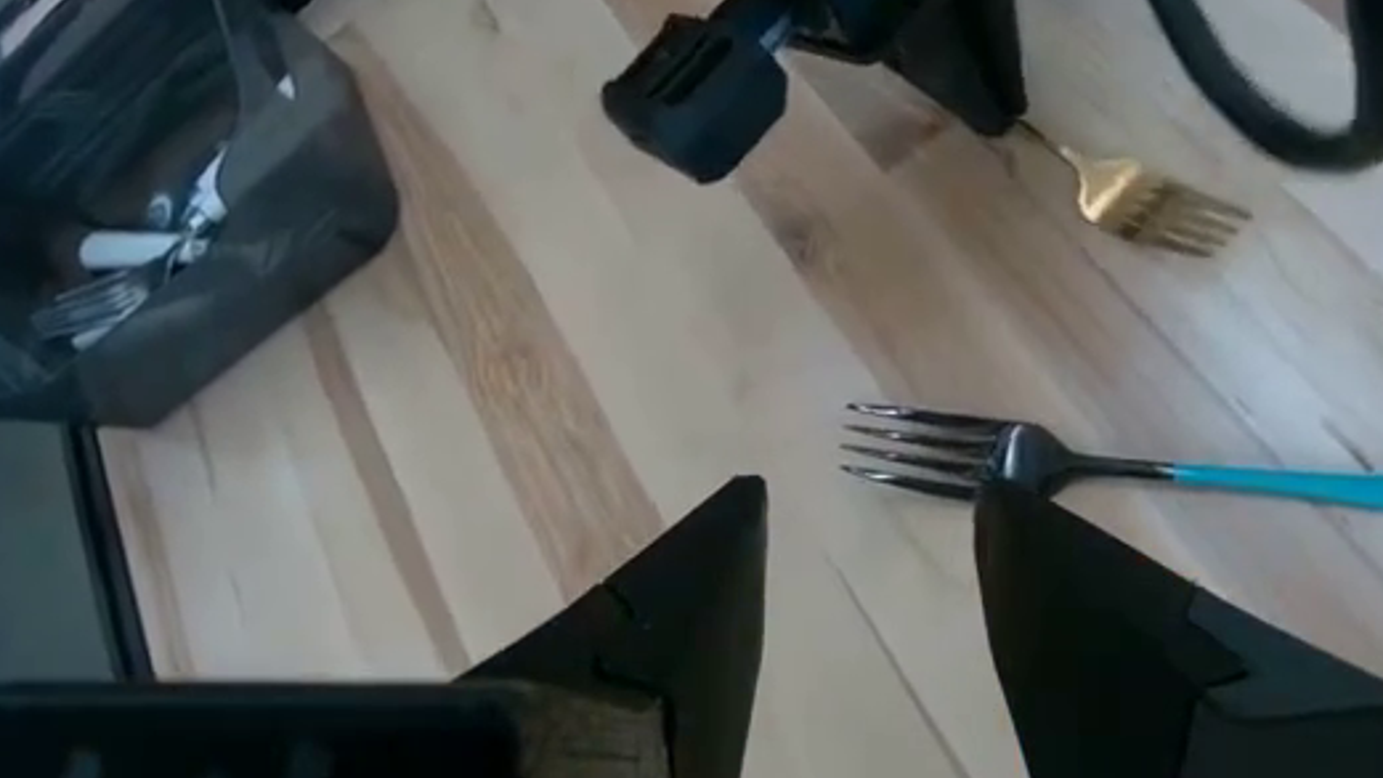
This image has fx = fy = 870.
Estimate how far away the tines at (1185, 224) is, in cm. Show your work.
Physical span ≈ 3.2 cm
Edges: (1126, 199), (1228, 243)
Span in pixels = √((1228 − 1126)² + (243 − 199)²) = 111 px
Distance from the camera = focal length × physical span / span in pixels = 870 × 3.2 / 111 = 25.1 cm
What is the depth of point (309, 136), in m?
0.34
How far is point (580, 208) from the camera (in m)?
0.34
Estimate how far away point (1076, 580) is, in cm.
7.6
